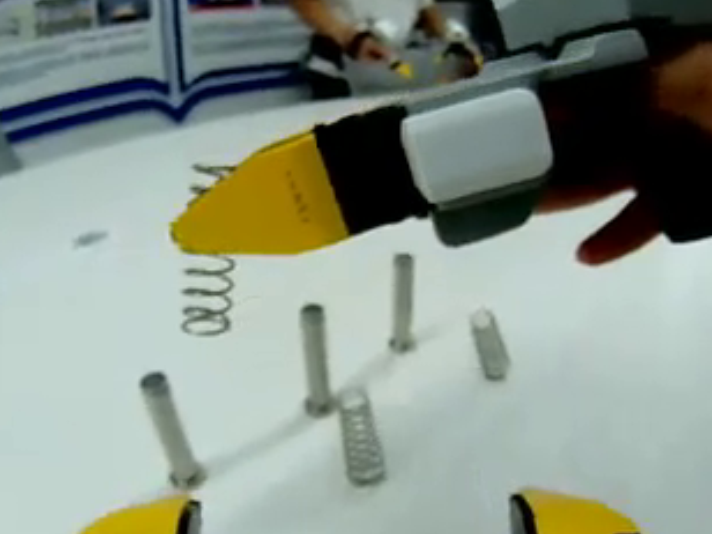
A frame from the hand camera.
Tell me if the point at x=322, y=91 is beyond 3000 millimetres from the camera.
Nope.

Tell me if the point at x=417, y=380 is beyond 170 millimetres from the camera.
Yep.

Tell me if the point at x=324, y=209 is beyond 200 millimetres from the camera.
Nope.

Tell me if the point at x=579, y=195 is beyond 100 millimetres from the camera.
Yep.

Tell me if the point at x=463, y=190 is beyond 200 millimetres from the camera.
Nope.

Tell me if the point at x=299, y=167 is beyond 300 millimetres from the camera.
Nope.

